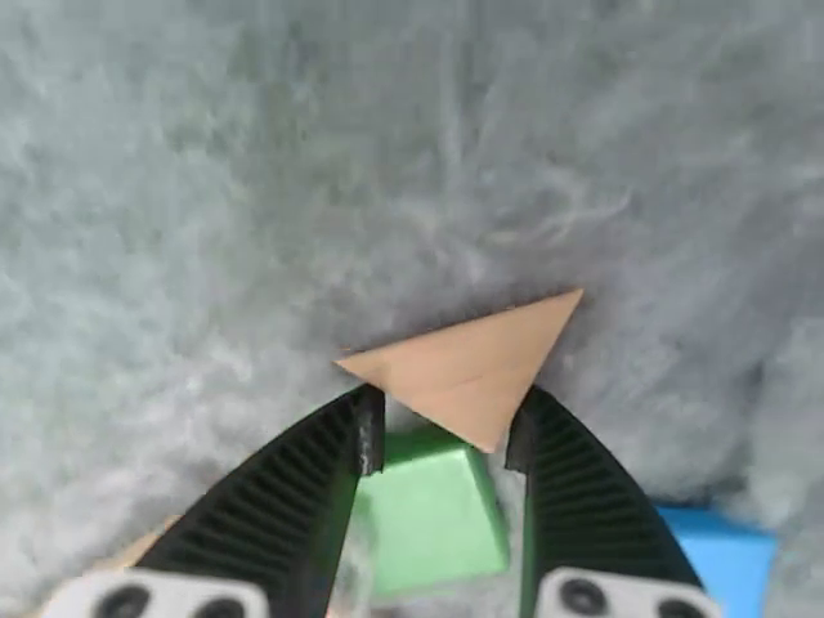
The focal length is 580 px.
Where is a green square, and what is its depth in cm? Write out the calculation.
Position in the image: (430, 514)
Opposite edges: (365, 520), (494, 492)
Size in pixels = √((494 − 365)² + (520 − 492)²) = 132 px
Real size ≈ 2.9 cm
Distance from the camera = focal length × real size ÷ size in pixels = 580 × 2.9 ÷ 132 = 12.7 cm
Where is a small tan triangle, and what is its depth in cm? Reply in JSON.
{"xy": [470, 361], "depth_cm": 11.0}
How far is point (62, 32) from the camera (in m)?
0.098
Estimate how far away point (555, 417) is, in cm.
10.8
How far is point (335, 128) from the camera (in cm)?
10.0
